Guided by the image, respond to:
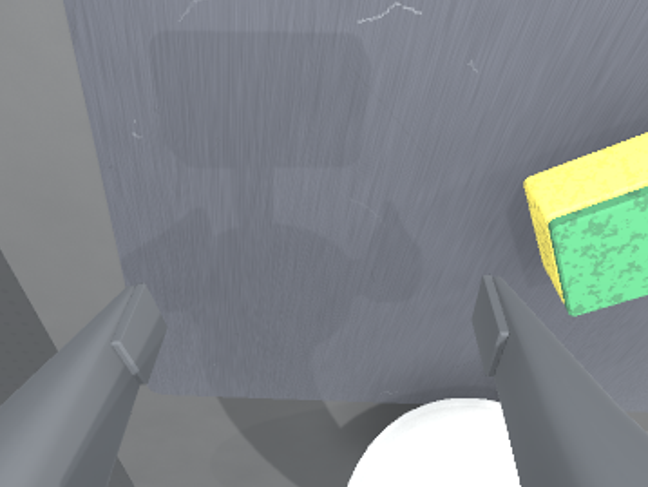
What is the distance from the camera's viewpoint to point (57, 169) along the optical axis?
0.610ft

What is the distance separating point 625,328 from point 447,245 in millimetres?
143

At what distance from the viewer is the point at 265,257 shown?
22.0 centimetres

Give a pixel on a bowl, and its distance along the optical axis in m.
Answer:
(438, 482), 0.372 m

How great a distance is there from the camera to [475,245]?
216mm

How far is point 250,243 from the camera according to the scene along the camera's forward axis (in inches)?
8.41

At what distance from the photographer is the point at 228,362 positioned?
281mm

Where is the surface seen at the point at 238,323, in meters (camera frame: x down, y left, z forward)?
(0.044, 0.047, 0.254)

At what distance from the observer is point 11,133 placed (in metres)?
0.175

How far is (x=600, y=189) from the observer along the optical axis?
16.4 centimetres

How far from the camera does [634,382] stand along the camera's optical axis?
0.309 meters

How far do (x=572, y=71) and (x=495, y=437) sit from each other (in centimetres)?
19.8

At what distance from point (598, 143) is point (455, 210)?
0.210 ft

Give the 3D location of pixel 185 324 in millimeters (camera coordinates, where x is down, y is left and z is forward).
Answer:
(45, 76, 255)
